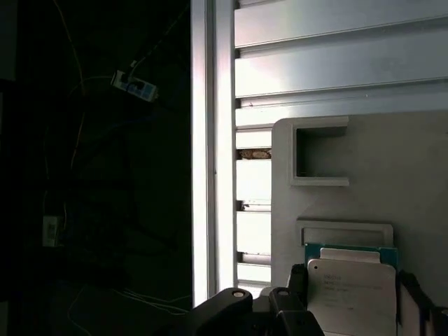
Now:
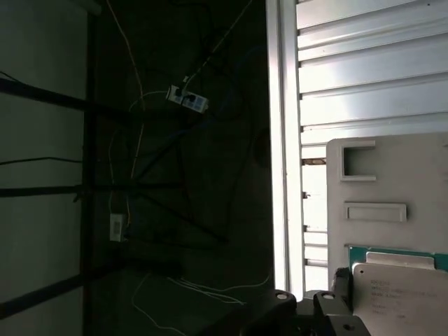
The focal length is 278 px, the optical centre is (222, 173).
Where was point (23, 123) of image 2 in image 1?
out of view
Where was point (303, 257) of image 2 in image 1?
hidden
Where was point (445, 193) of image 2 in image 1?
out of view
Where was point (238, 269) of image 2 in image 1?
hidden
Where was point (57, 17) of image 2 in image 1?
out of view
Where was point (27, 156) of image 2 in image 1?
out of view
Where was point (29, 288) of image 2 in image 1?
out of view
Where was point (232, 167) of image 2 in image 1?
hidden
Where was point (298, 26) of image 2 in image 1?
out of view
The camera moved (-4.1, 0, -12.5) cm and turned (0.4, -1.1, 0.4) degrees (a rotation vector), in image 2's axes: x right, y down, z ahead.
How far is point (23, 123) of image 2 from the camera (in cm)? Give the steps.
Same point in image 1: out of view, so can't triangulate
Depth ~ 116.8 cm
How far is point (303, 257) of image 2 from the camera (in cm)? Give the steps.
Same point in image 1: hidden, so can't triangulate
Depth ~ 30.6 cm
